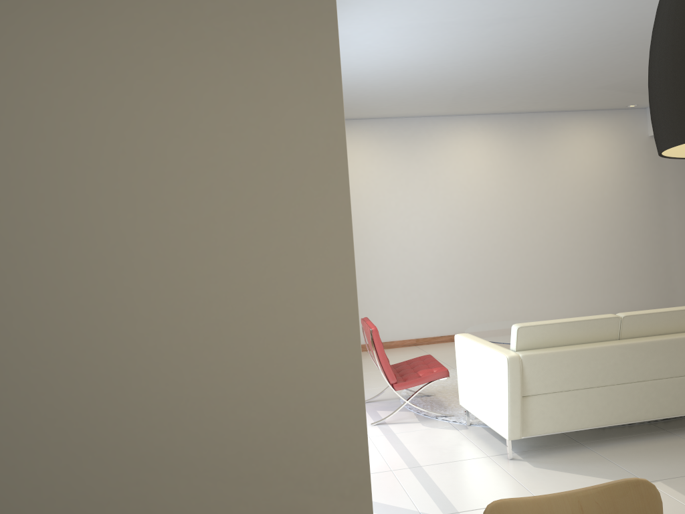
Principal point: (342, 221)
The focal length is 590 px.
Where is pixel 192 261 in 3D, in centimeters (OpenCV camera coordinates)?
(-53, 14, 209)

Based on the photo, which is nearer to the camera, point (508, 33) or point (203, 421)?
point (203, 421)

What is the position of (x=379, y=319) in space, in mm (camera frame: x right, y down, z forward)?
(511, 1342, 8147)

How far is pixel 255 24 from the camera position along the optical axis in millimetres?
2154

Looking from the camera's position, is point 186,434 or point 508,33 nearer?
point 186,434

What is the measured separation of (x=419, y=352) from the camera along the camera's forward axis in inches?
306

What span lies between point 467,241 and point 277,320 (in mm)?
6584

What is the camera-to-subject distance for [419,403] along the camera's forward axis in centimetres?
548

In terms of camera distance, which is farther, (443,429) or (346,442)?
(443,429)

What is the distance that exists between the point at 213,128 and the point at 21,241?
748 millimetres

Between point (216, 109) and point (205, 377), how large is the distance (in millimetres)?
950

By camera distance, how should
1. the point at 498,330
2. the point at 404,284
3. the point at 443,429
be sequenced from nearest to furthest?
the point at 443,429 → the point at 498,330 → the point at 404,284

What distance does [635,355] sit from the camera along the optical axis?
160 inches

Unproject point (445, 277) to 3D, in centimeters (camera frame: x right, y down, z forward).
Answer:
(144, 78, 833)

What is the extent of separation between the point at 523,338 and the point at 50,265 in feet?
9.98

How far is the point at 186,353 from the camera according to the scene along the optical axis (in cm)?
207

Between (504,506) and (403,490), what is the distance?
7.68ft

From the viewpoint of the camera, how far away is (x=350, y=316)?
218 cm

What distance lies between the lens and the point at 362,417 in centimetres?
218

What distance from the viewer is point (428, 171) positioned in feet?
27.3

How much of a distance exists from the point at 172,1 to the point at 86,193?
74 centimetres

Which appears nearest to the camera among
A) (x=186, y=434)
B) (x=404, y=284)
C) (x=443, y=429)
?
(x=186, y=434)

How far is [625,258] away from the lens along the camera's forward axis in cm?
882
